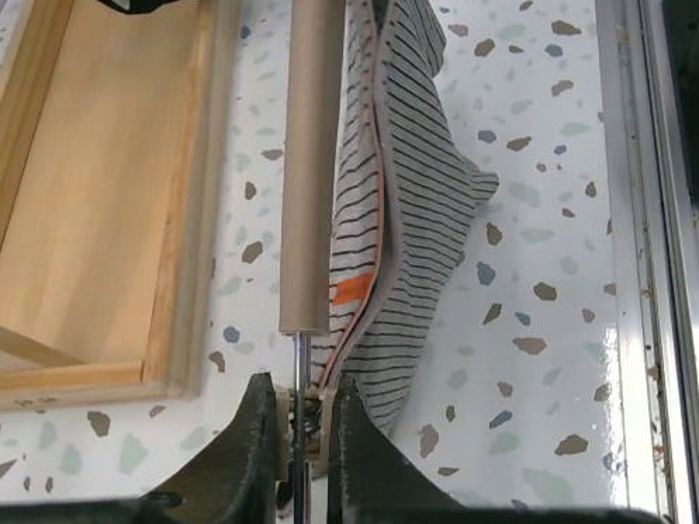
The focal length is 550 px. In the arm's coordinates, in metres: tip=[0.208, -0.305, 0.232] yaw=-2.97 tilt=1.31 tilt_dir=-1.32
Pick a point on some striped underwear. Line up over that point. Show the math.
Striped underwear: at (383, 242)
Where the gripper would land: (316, 382)
Error right in the image ≈ 0.018 m
Error up in the image ≈ 0.048 m
Image right, in the arm's axes = (cos(yaw), sin(yaw)) = (cos(-2.97), sin(-2.97)) = (-0.985, -0.171)
Image up, in the arm's axes = (-sin(yaw), cos(yaw)) = (0.171, -0.985)
Move = error right × image right + error up × image up = 0.018 × (-0.985, -0.171) + 0.048 × (0.171, -0.985) = (-0.010, -0.050) m
Goal = tip + move = (0.208, -0.305) + (-0.010, -0.050) = (0.198, -0.355) m
Distance to move = √((-0.010)² + (-0.050)²) = 0.051 m
Lined up to begin with (within 0.02 m)? 0.051 ≥ 0.02, so no
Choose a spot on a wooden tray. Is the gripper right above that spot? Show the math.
Wooden tray: at (76, 246)
Where the gripper would land: (316, 382)
Error right in the image ≈ -0.299 m
Error up in the image ≈ 0.212 m
Image right, in the arm's axes = (cos(yaw), sin(yaw)) = (cos(-2.97), sin(-2.97)) = (-0.985, -0.171)
Image up, in the arm's axes = (-sin(yaw), cos(yaw)) = (0.171, -0.985)
Move = error right × image right + error up × image up = -0.299 × (-0.985, -0.171) + 0.212 × (0.171, -0.985) = (0.331, -0.158) m
Goal = tip + move = (0.208, -0.305) + (0.331, -0.158) = (0.539, -0.463) m
Distance to move = √(0.331² + (-0.158)²) = 0.367 m
Lined up (within 0.02 m)? 0.367 ≥ 0.02, so no
